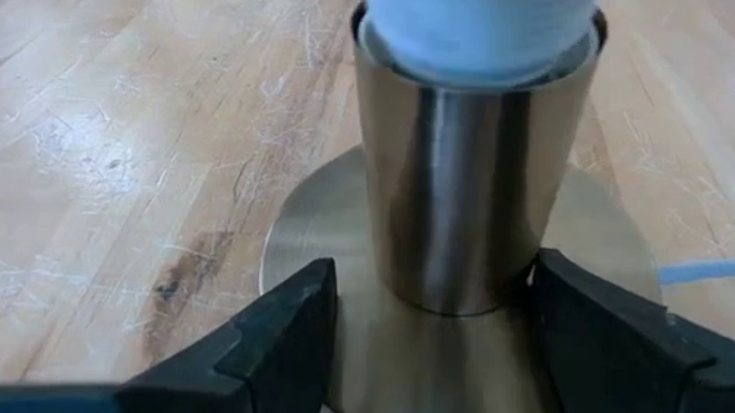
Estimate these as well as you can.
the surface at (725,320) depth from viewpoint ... 11.2 centimetres
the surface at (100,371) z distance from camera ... 11.0 centimetres
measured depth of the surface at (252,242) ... 13.6 centimetres
